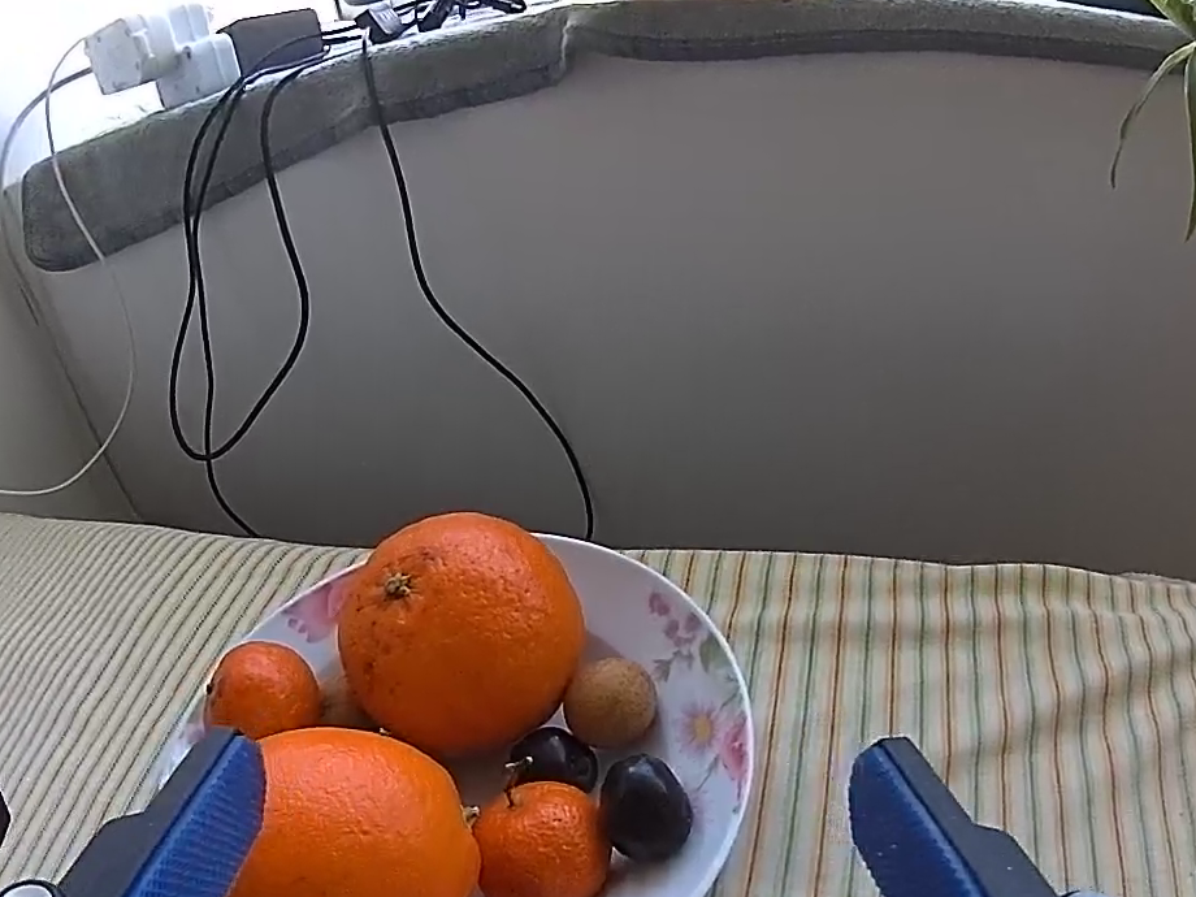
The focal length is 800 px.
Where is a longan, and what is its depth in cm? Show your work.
Pixel: (611, 701)
Endpoints: (571, 682), (654, 724)
Size in the image = √((654 - 571)² + (724 - 682)²) = 93 px
Physical size ≈ 2.6 cm
Depth = focal length × physical size / size in the image = 800 × 2.6 / 93 = 22.4 cm
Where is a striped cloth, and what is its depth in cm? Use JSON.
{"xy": [1001, 640], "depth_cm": 23.6}
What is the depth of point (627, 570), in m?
0.257
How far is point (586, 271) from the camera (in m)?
0.391
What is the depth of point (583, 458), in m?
0.467
